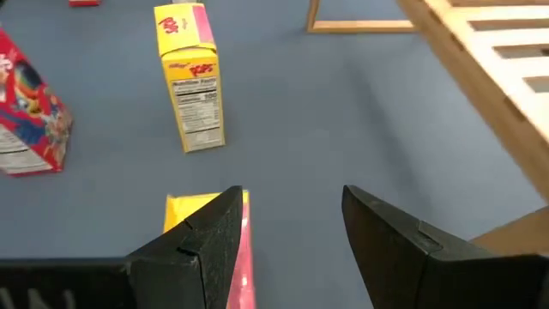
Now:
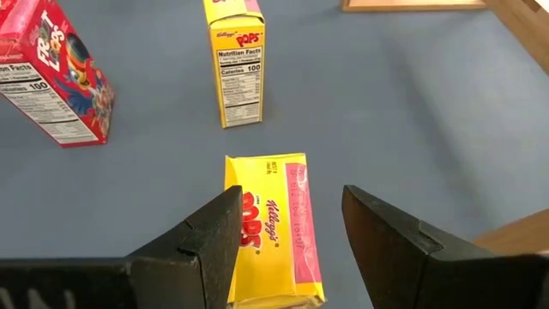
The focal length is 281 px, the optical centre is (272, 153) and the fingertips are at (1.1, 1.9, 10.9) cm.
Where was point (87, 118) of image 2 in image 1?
[38, 147]
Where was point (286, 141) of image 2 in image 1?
[250, 163]
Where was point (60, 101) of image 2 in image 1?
[6, 132]
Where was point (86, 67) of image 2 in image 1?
[38, 94]
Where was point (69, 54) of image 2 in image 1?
[18, 83]
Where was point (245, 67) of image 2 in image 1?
[201, 95]
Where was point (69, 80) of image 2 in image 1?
[17, 109]
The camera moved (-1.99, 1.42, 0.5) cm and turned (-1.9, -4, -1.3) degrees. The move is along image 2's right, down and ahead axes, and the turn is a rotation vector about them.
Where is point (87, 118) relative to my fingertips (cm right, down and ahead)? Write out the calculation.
Same point in image 1: (38, 147)
Lens distortion: small
With the camera's turn undone = (38, 147) rotated by (1.9, 4, 1.3) degrees = (69, 133)
Disparity in x = 69 - 87 = -18 px
Pixels from centre = 69 - 272 = -203 px
Depth = (focal length * move right - pixels from centre * move ahead) / disparity = (281 * (-1.99) - (-203) * 0.5) / (-18) = (-559.19 - (-101.5)) / (-18) = -457.69 / (-18) = 25.4 cm
Right of the camera: about -17.0 cm
Down from the camera: about -3.2 cm
From the fingertips = (right, down, depth) - fingertips = (-17.0, -3.2, 25.4) - (1.1, 1.9, 10.9) = (-18.1, -5.1, 14.5) cm
Is that point where the fingertips would close? no
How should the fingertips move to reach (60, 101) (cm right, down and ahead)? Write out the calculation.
Same point in image 1: (6, 132)
Lens distortion: small
With the camera's turn undone = (6, 132) rotated by (1.9, 4, 1.3) degrees = (41, 119)
Disparity in x = 41 - 60 = -19 px
Pixels from centre = 41 - 272 = -231 px
Depth = (focal length * move right - pixels from centre * move ahead) / disparity = (281 * (-1.99) - (-231) * 0.5) / (-19) = (-559.19 - (-115.5)) / (-19) = -443.69 / (-19) = 23.4 cm
Right of the camera: about -18.0 cm
Down from the camera: about -4.3 cm
From the fingertips = (right, down, depth) - fingertips = (-18.0, -4.3, 23.4) - (1.1, 1.9, 10.9) = (-19.1, -6.2, 12.5) cm
Is that point where the fingertips would close? no
